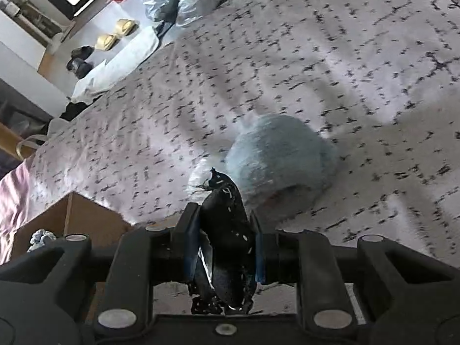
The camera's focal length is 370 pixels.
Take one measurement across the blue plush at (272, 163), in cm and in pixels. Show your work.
Actual span ≈ 8.1 cm
Opposite edges: (237, 138), (317, 196)
Span in pixels = sqrt((317 - 237)^2 + (196 - 138)^2) = 99 px
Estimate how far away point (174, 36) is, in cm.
161.1
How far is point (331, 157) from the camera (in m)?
0.296
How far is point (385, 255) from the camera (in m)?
0.078
